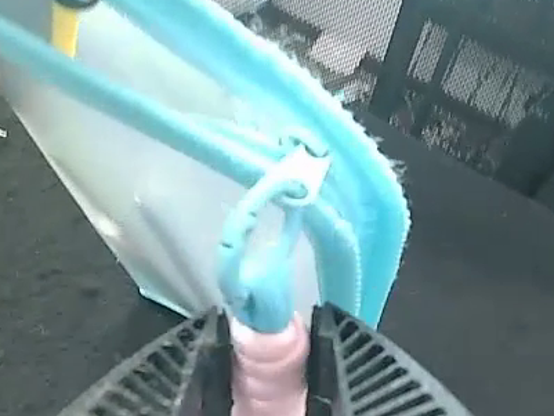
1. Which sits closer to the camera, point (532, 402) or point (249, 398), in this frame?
Point (249, 398).
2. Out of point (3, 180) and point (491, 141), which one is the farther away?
Point (491, 141).
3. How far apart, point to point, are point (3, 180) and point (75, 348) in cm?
13 cm.
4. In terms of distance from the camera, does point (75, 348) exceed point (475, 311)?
No.
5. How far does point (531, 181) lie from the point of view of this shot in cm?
49 cm.
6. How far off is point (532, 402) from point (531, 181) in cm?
23 cm.
